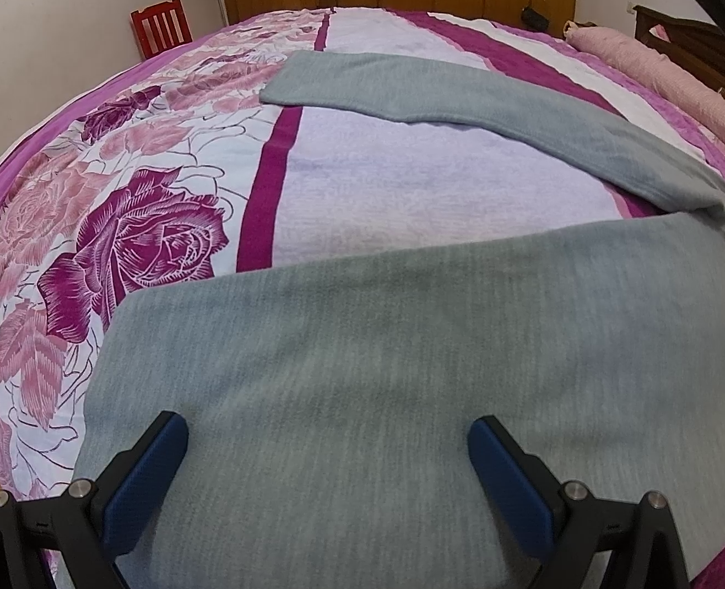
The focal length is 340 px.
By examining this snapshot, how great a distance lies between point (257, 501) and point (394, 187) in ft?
0.461

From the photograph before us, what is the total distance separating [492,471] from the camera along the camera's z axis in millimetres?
83

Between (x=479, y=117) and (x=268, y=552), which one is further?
(x=479, y=117)

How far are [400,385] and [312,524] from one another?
0.050 meters

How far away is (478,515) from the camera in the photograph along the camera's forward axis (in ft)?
0.267

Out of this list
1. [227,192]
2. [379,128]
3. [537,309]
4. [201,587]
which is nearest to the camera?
[201,587]

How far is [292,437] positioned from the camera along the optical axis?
0.094 metres

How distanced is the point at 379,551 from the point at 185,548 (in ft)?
0.197

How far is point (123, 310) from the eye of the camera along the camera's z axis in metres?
0.117

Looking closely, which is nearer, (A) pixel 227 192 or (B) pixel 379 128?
(A) pixel 227 192

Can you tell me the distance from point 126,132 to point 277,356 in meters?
0.245

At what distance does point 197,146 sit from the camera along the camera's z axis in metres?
0.176

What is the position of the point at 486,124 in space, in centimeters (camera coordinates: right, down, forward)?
(8.5, -11.4, 19.5)

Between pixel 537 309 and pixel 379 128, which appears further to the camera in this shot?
pixel 379 128

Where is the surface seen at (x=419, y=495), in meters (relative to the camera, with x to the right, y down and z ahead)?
(0.018, 0.058, 0.086)

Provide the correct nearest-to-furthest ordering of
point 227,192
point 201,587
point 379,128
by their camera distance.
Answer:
point 201,587 < point 227,192 < point 379,128

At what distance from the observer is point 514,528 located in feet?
0.218

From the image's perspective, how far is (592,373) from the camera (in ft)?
0.320

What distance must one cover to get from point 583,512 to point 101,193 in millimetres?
274

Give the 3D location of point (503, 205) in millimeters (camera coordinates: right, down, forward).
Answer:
(69, -44, 151)

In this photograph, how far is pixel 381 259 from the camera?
126 mm

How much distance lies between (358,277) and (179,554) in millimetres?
114

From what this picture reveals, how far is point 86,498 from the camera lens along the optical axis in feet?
0.155
